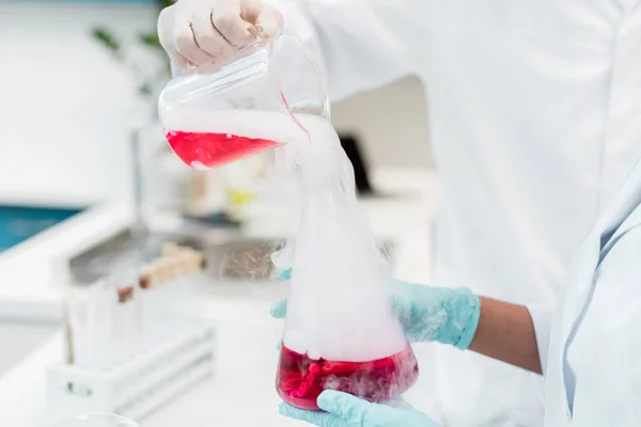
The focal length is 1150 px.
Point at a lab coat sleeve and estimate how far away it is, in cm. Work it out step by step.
Pixel: (542, 330)
Edges: (540, 305), (544, 374)
Apparent span = sqrt((544 - 540)**2 + (374 - 305)**2) = 69 px
True span ~ 6.6 cm
Distance from the camera = focal length * true span / apparent span = 1150 * 6.6 / 69 = 110.0 cm
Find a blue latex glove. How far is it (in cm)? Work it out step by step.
Pixel: (426, 313)
Edges: (277, 302), (478, 319)
Apparent span = sqrt((478 - 277)**2 + (319 - 302)**2) = 202 px
True span ~ 19.2 cm
Distance from the camera = focal length * true span / apparent span = 1150 * 19.2 / 202 = 109.3 cm
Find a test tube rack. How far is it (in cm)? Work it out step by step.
Pixel: (133, 341)
Edges: (53, 420), (203, 257)
Apparent span = sqrt((203 - 53)**2 + (420 - 257)**2) = 222 px
True span ~ 22.6 cm
Distance from the camera = focal length * true span / apparent span = 1150 * 22.6 / 222 = 117.1 cm
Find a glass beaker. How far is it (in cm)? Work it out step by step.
Pixel: (244, 104)
Edges: (167, 136), (321, 74)
Apparent span = sqrt((321 - 167)**2 + (136 - 74)**2) = 166 px
True span ~ 13.7 cm
Distance from the camera = focal length * true span / apparent span = 1150 * 13.7 / 166 = 94.9 cm
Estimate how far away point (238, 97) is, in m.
0.944
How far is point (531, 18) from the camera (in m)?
1.228
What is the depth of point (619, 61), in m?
1.173
